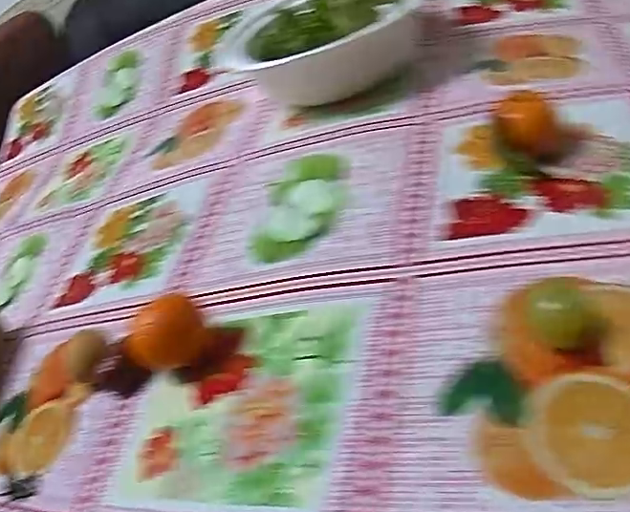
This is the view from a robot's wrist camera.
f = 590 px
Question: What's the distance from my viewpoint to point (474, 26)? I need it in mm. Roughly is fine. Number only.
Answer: 405

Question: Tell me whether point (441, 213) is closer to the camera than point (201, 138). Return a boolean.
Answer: True

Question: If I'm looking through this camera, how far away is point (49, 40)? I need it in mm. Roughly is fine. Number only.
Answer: 1733

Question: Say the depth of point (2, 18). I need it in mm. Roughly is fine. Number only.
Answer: 1808

